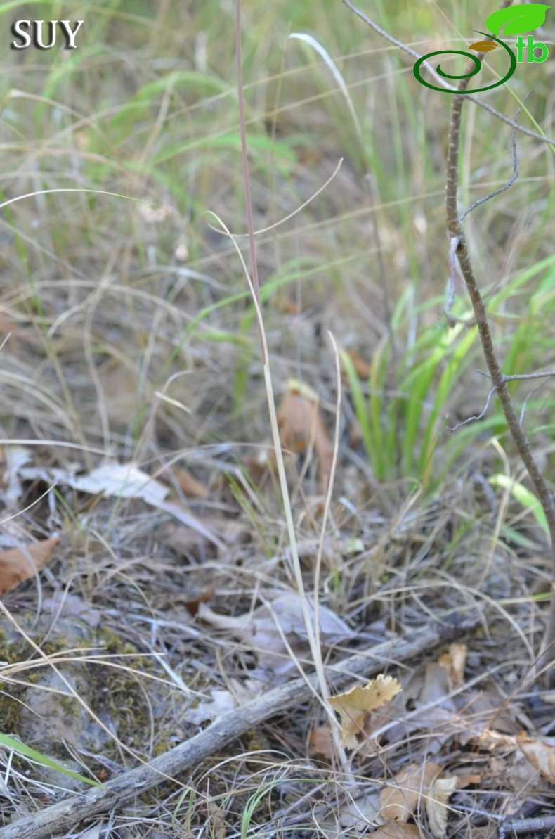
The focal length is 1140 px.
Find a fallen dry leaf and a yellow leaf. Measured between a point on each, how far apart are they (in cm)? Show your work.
Fallen dry leaf: pixel (126, 488), depth ≈ 56.4 cm
Yellow leaf: pixel (361, 705), depth ≈ 47.5 cm
Gap in the image plane ≈ 13.9 cm
Depth gap = 56.4 − 47.5 = 8.9 cm
Straight-line distance = √(gap in the image plane² + depth gap²) = √(13.9² + 8.9²) = 16.5 cm
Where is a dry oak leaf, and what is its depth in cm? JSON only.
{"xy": [305, 426], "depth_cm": 61.2}
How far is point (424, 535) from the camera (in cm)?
57.4
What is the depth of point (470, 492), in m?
0.58
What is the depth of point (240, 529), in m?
0.57
